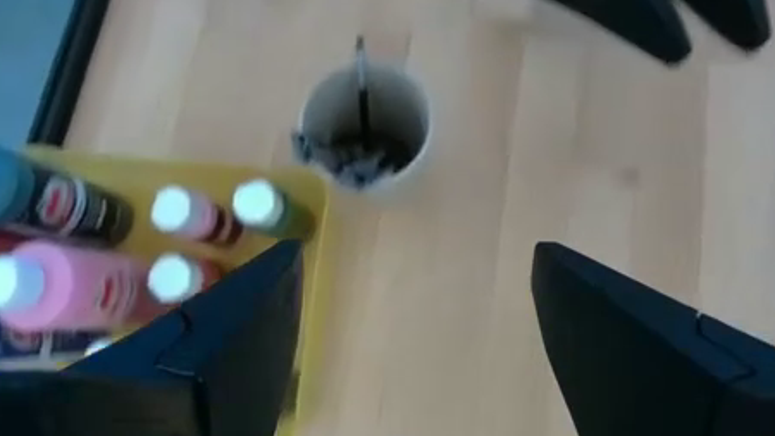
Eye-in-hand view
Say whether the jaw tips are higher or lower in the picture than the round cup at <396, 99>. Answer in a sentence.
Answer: The jaw tips are lower in the picture.
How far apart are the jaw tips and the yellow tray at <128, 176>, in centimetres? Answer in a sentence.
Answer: The yellow tray at <128, 176> lies roughly 40.2 centimetres from the fingertips.
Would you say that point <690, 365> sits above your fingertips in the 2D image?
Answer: No.
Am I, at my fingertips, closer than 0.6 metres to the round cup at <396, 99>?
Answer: yes
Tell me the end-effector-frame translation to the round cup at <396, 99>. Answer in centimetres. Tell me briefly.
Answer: Move 1.0 centimetres right, 2.8 centimetres down and 26.5 centimetres forward.
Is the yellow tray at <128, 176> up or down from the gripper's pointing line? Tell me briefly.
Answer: Shift down.
